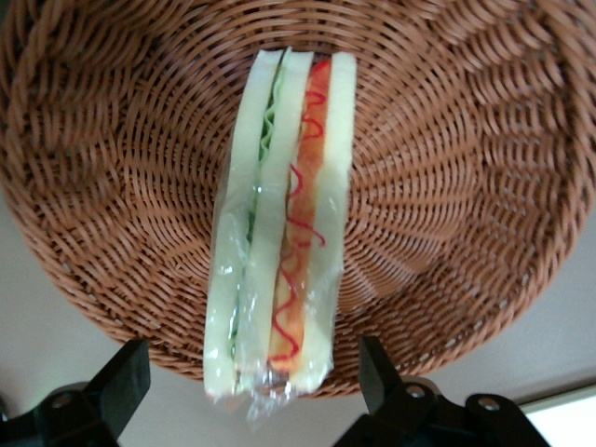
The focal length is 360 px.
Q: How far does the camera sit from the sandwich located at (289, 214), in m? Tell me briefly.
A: The camera sees the sandwich located at (289, 214) at a depth of 0.149 m.
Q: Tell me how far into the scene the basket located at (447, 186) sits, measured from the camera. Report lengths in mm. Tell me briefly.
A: Seen from the camera, the basket located at (447, 186) lies at a depth of 215 mm.
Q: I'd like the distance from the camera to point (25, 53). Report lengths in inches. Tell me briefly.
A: Seen from the camera, point (25, 53) lies at a depth of 5.6 in.
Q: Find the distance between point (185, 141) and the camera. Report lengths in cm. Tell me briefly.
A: The distance between the lens and point (185, 141) is 20.4 cm.
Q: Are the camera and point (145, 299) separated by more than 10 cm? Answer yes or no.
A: yes
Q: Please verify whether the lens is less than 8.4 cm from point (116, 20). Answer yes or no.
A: no
